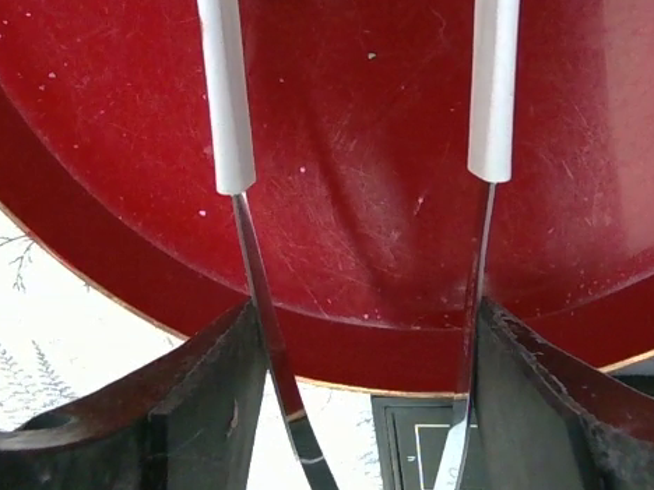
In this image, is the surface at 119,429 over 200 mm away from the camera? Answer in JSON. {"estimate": false}
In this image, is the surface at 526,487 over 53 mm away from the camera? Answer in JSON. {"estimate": true}
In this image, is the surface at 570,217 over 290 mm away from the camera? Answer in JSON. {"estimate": false}
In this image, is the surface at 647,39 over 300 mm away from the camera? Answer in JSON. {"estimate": false}
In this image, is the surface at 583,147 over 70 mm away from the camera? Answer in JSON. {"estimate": true}
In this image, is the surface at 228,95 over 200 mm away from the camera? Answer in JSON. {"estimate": false}
